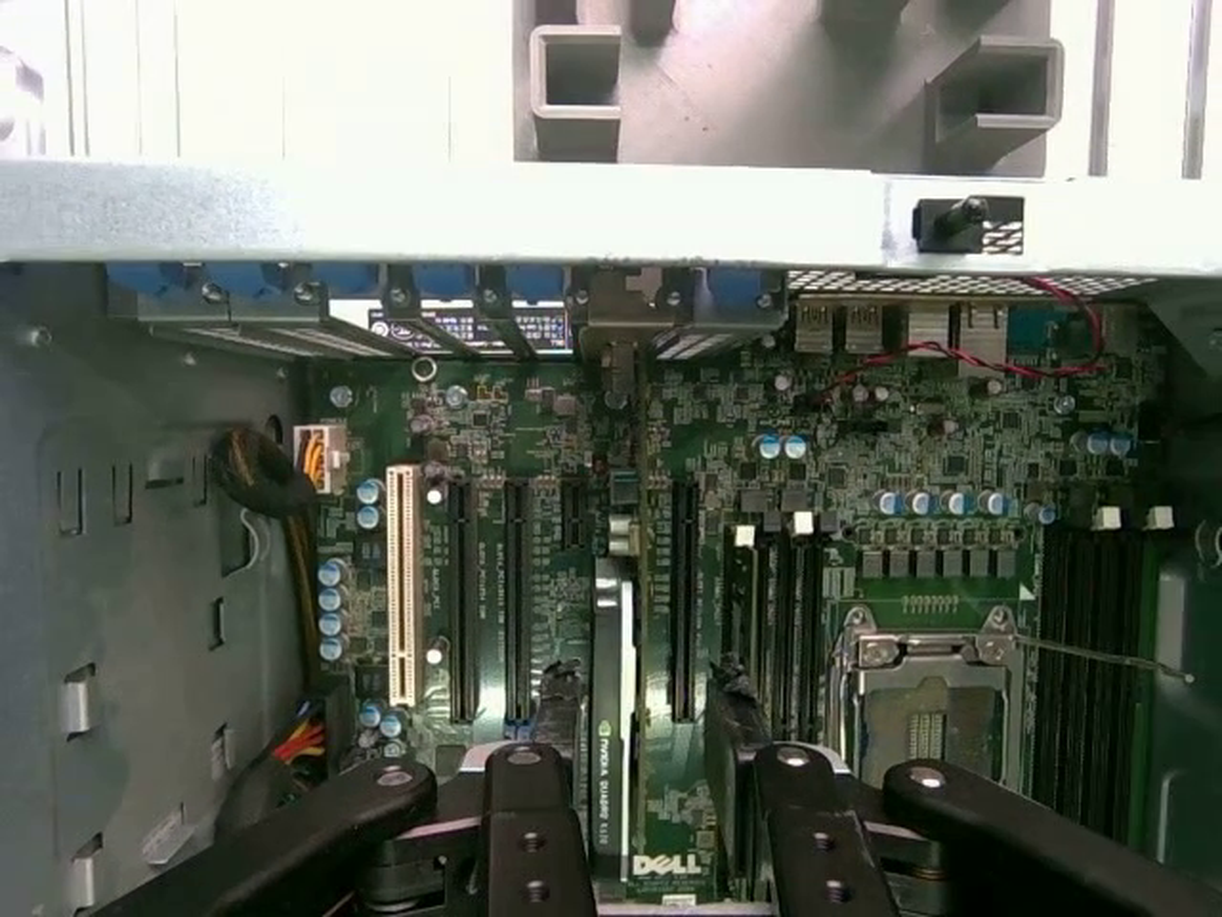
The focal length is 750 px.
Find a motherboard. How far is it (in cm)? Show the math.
Location: (821, 516)
Endpoints: (324, 657), (1051, 561)
Size in the image = √((1051 − 324)² + (657 − 561)²) = 733 px
True size ≈ 27.6 cm
Depth = focal length × true size ÷ size in the image = 750 × 27.6 ÷ 733 = 28.2 cm
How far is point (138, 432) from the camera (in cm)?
18.0
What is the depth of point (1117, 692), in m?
0.288
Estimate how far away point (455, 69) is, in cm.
27.6
